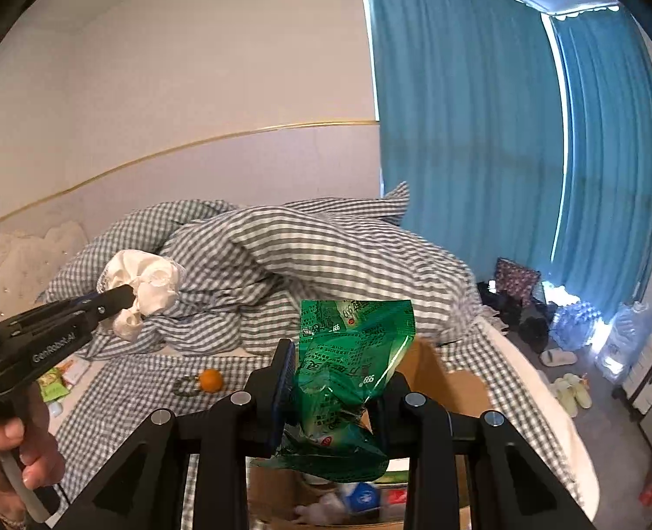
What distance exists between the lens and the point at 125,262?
0.17 m

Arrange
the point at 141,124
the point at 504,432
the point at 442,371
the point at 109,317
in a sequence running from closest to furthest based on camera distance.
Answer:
the point at 504,432
the point at 109,317
the point at 442,371
the point at 141,124

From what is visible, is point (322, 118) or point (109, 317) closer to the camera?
point (109, 317)

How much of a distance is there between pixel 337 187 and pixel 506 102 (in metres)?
1.29

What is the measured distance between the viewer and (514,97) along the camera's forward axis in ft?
3.91

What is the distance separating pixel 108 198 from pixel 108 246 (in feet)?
3.80

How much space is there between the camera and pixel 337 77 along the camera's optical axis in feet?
3.70

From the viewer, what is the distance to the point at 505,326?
1362 mm

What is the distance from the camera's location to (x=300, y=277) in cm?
47.1

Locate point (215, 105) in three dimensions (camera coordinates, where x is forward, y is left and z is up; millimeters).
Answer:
(1139, 568, 836)

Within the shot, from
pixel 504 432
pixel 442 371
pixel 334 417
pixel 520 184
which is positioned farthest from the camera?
pixel 520 184

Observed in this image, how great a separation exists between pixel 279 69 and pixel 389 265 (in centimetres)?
123.0

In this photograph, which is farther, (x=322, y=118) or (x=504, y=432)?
(x=322, y=118)

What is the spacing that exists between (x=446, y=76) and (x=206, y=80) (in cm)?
132.6

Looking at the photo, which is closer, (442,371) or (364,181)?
(442,371)

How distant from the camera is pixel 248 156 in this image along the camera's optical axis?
4.165 feet

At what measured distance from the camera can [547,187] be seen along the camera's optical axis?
1.44 meters

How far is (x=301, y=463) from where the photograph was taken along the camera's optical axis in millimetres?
85

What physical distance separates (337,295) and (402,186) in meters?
0.75

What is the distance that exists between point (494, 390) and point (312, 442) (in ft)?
1.65

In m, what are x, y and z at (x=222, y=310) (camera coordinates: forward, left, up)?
(0.599, 0.245, -0.106)

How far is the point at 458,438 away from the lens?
2.41 inches

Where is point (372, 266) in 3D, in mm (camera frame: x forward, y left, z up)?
(443, -77, -2)
